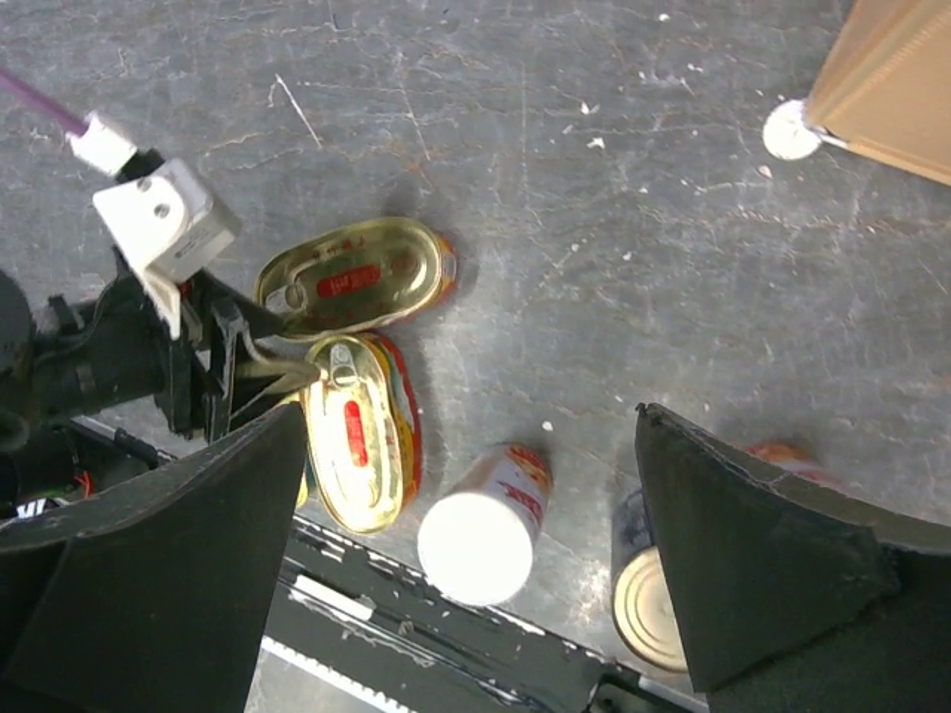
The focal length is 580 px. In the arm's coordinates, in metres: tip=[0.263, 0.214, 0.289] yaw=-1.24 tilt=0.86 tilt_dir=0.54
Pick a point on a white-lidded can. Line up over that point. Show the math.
White-lidded can: at (480, 531)
Where the gripper would land: (564, 362)
Error right in the picture ≈ -0.035 m
Error up in the picture ≈ -0.087 m
Picture right, in the arm's axes = (cos(yaw), sin(yaw)) = (cos(-1.24), sin(-1.24)) = (0.325, -0.946)
Picture up, in the arm's axes = (-sin(yaw), cos(yaw)) = (0.946, 0.325)
Move = error right · picture right + error up · picture up = -0.035 · (0.325, -0.946) + (-0.087) · (0.946, 0.325) = (-0.094, 0.005) m
New position = tip + move = (0.263, 0.214) + (-0.094, 0.005) = (0.169, 0.219) m
Length of the move = √((-0.094)² + 0.005²) = 0.094 m
Lined up already (within 0.02 m)? 0.094 ≥ 0.02, so no
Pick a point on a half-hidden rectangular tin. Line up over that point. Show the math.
Half-hidden rectangular tin: at (358, 278)
Where the gripper would land: (564, 362)
Error right in the picture ≈ -0.140 m
Error up in the picture ≈ 0.060 m
Picture right, in the arm's axes = (cos(yaw), sin(yaw)) = (cos(-1.24), sin(-1.24)) = (0.325, -0.946)
Picture up, in the arm's axes = (-sin(yaw), cos(yaw)) = (0.946, 0.325)
Move = error right · picture right + error up · picture up = -0.140 · (0.325, -0.946) + 0.060 · (0.946, 0.325) = (0.011, 0.152) m
New position = tip + move = (0.263, 0.214) + (0.011, 0.152) = (0.274, 0.366) m
Length of the move = √(0.011² + 0.152²) = 0.152 m
Lined up already (within 0.02 m)? 0.152 ≥ 0.02, so no
